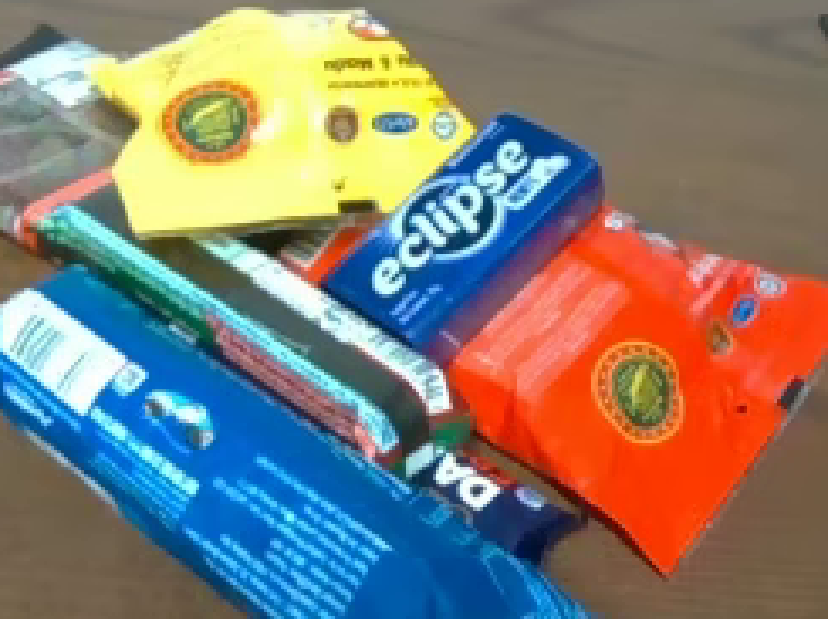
- Is the blue gum pack at (481,224) less broad than 19 mm?
- No.
- Imagine someone sliding the blue gum pack at (481,224) over to the yellow packet at (302,123). Right or left, in the image?
- Left.
- Based on the image, is the yellow packet at (302,123) more than 40 mm across?
- Yes.
- If the robot picked up the yellow packet at (302,123), which way would it have to carry it in the image to reach the long blue packet at (407,607), down or up?
- Down.
